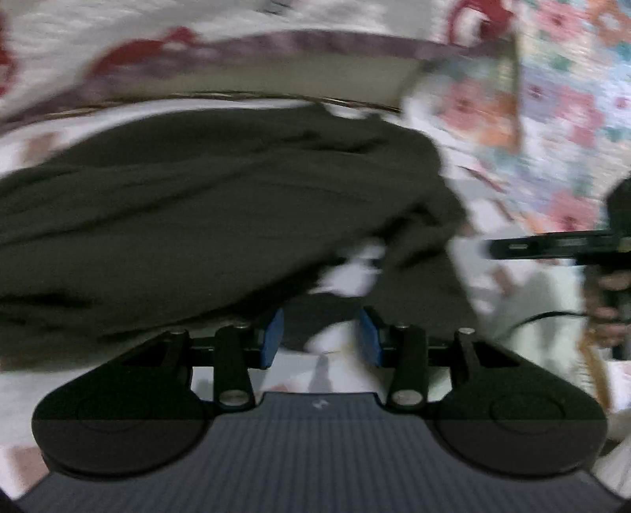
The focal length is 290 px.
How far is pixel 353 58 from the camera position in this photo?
0.490 metres

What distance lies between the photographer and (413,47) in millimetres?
475

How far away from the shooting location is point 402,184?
0.416 m

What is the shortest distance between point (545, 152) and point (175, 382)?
81.2cm

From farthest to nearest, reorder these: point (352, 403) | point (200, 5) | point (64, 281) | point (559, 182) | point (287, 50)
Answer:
1. point (559, 182)
2. point (287, 50)
3. point (200, 5)
4. point (64, 281)
5. point (352, 403)

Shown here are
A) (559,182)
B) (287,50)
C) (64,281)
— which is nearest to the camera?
(64,281)

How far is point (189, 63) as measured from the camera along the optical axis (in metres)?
0.369

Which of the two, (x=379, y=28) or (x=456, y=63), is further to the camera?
(x=456, y=63)

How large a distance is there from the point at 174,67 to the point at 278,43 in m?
0.173

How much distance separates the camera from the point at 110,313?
7.80 inches

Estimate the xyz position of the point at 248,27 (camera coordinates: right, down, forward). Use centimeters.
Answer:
(-10.6, -34.2, 36.3)

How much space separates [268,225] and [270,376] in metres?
0.150

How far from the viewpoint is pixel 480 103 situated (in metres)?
0.620

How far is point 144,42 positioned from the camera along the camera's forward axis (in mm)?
300

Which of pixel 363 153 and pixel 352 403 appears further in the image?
pixel 363 153

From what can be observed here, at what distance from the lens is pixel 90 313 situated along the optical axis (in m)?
0.190

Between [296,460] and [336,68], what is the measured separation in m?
0.598

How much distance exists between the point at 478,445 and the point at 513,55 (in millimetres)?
842

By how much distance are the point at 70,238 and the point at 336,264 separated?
28.0 centimetres

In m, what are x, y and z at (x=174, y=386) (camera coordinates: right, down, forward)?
(-0.035, 0.034, 0.061)

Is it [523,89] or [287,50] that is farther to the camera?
[523,89]

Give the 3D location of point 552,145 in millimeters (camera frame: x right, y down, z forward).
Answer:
(579, -251, 532)

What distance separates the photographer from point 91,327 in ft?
0.610
